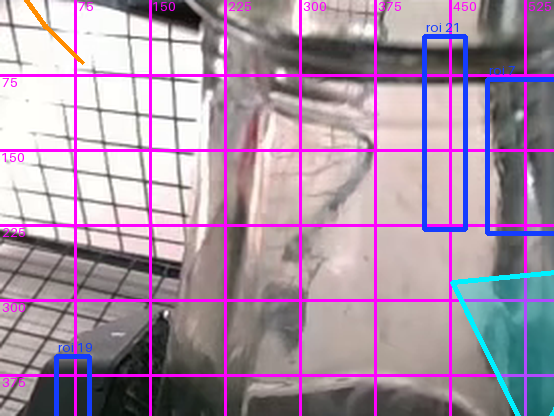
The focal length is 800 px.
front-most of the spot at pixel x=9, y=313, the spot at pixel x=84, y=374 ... the spot at pixel x=84, y=374
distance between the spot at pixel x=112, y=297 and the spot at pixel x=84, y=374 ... 23.4 centimeters
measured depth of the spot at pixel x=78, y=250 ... 32.9 centimeters
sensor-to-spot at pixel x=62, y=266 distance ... 31.8 centimeters
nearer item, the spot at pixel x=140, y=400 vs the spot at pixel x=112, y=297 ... the spot at pixel x=140, y=400
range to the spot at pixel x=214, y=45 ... 7.0 centimeters
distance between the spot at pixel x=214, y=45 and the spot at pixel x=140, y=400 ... 3.4 centimeters
